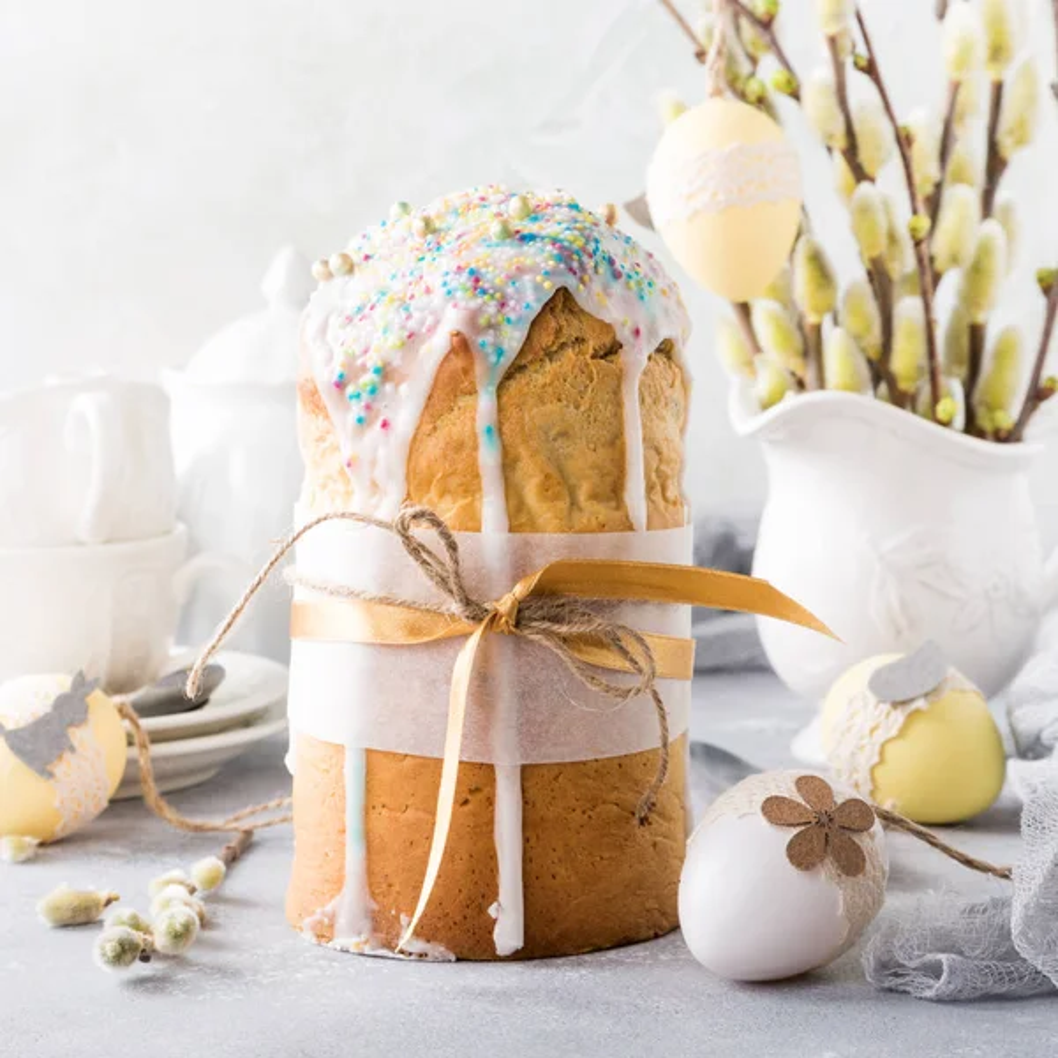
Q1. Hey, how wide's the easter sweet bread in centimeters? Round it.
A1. 10 cm

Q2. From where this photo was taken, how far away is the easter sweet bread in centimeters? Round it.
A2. 60 cm

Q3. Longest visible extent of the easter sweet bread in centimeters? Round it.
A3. 20 cm

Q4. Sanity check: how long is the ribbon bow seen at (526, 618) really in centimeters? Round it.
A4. 15 cm

